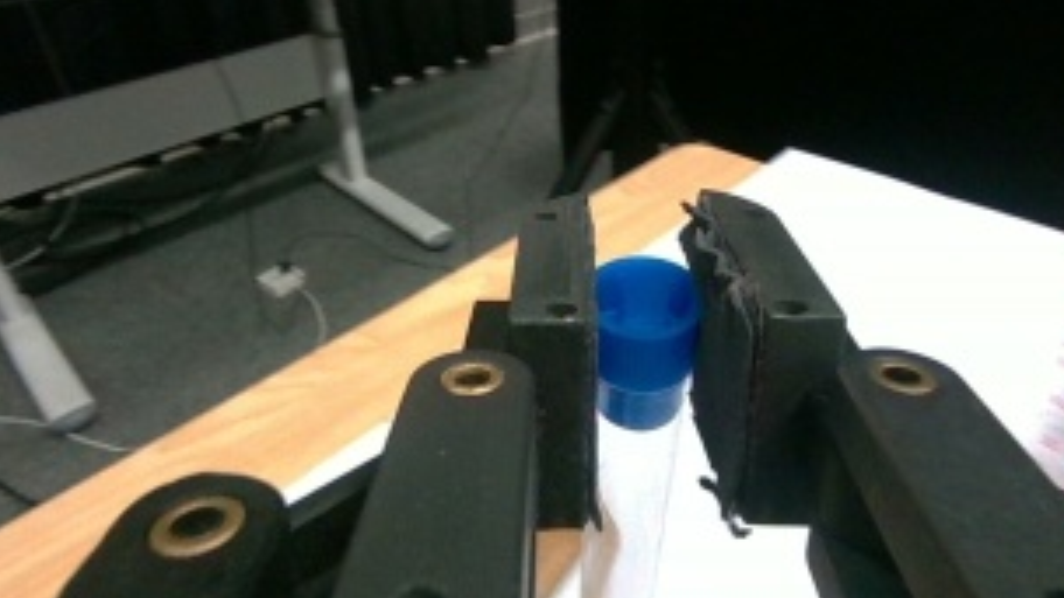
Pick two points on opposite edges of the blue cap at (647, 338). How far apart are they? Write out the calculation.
Real size ≈ 2.0 cm
Edge pixels: (647, 260), (647, 428)
Apparent size = 428 - 260 = 168 px
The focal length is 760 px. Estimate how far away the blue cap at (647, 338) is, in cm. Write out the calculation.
Depth = focal length × real size / apparent size = 760 × 2.0 / 168 = 9.0 cm
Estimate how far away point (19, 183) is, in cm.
139.2
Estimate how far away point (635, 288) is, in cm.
9.0
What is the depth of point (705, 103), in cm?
144.1
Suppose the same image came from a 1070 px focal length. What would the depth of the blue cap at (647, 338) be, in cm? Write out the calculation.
Depth = focal length × real size / apparent size = 1070 × 2.0 / 168 = 12.7 cm
